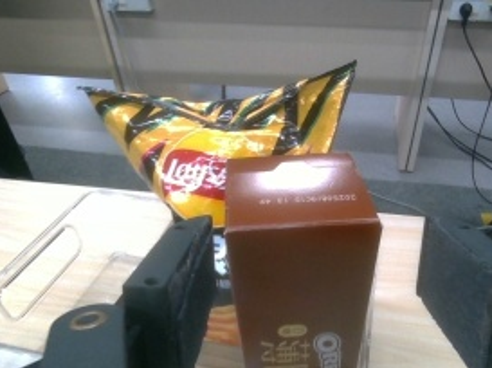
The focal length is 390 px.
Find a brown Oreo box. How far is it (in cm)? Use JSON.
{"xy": [303, 231], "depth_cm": 12.9}
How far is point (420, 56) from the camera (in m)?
1.348
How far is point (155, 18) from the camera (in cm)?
141.0
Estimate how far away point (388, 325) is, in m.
0.327
